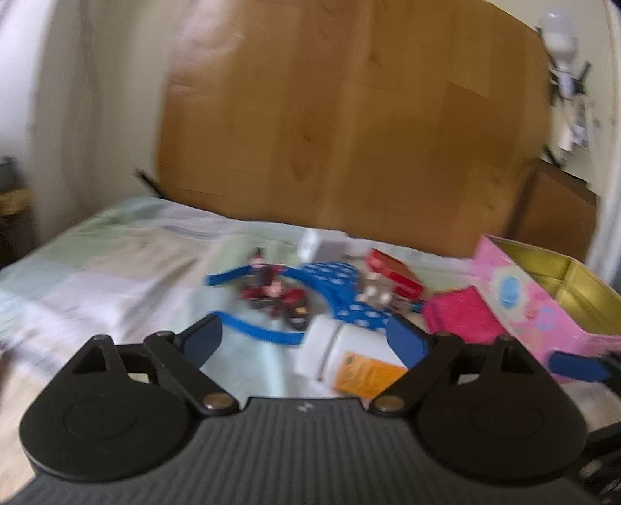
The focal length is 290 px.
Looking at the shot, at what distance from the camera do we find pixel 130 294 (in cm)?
25.1

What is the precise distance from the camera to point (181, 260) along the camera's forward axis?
1.092 ft

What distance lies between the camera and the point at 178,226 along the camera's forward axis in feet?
1.40

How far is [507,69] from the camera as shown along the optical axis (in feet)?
1.30

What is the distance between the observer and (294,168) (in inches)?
18.18

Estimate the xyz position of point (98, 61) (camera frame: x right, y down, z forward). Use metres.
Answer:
(-0.375, -0.345, 0.341)

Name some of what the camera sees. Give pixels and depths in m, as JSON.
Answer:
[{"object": "bottle", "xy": [349, 363], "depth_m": 0.172}]

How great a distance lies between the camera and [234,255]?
352 millimetres

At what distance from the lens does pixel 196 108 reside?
404 mm

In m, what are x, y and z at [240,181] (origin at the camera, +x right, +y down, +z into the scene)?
(-0.104, -0.115, 0.464)

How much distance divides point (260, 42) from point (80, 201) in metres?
0.45

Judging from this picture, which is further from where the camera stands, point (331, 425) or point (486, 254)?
point (486, 254)

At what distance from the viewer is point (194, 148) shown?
0.43m

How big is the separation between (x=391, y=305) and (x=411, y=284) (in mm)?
33

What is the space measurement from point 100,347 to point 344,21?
50.9cm

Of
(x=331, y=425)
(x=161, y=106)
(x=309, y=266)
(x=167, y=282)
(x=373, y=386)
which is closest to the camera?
(x=331, y=425)

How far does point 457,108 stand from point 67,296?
25.23 inches

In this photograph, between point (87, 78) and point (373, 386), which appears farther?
point (87, 78)
